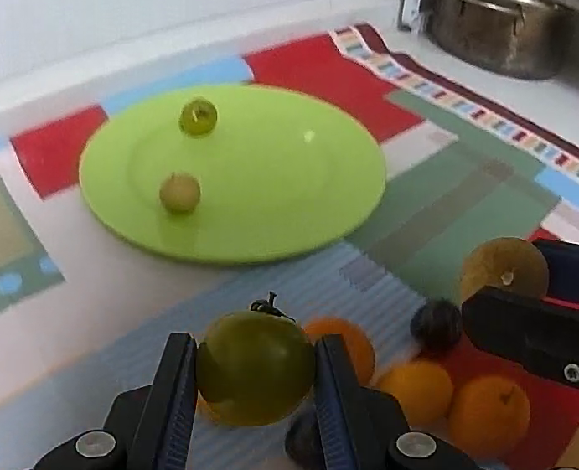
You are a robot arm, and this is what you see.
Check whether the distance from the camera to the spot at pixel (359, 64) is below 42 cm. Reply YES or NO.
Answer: NO
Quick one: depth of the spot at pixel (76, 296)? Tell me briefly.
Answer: That's 28.2 cm.
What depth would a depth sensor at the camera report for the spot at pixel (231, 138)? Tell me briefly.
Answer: Close to 41.0 cm.
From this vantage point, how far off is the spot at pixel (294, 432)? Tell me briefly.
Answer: Roughly 21.1 cm.
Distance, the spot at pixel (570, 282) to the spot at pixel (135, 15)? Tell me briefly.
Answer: My estimate is 41.3 cm.
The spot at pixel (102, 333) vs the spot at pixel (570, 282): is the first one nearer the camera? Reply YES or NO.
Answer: NO
